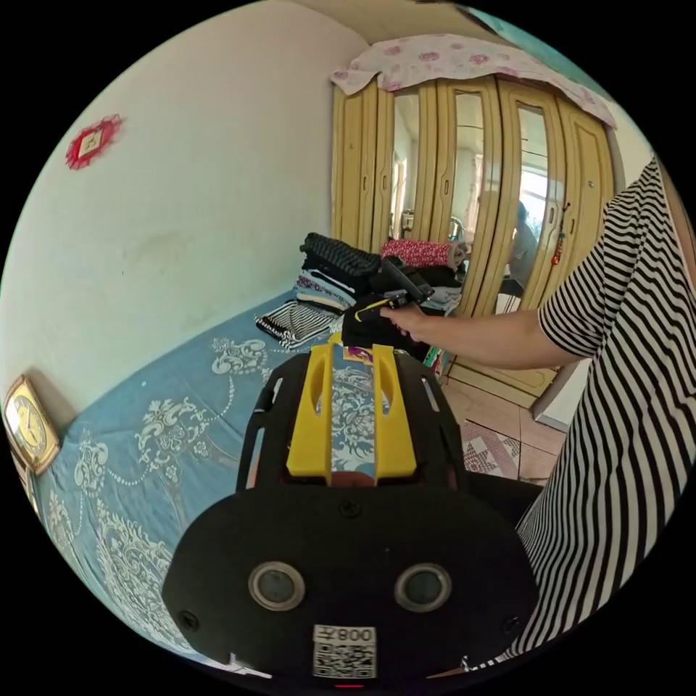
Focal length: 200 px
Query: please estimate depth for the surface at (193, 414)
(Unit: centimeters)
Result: 56
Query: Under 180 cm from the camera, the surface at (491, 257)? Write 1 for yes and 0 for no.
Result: 1
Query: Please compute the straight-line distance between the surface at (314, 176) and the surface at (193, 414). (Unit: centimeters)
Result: 153
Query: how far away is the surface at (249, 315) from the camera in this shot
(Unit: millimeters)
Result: 1129
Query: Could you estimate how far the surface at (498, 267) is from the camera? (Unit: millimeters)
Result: 875
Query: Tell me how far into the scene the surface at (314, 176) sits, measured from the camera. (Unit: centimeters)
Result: 107
